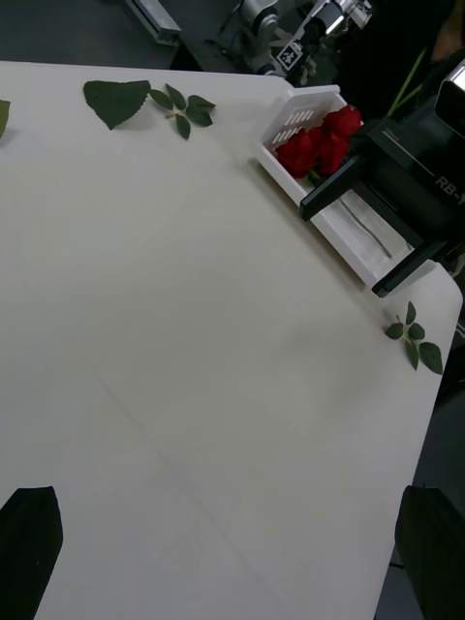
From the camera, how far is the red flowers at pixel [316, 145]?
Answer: 66.5cm
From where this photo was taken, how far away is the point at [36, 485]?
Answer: 26.8cm
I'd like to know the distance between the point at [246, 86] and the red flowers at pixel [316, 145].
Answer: 26.3cm
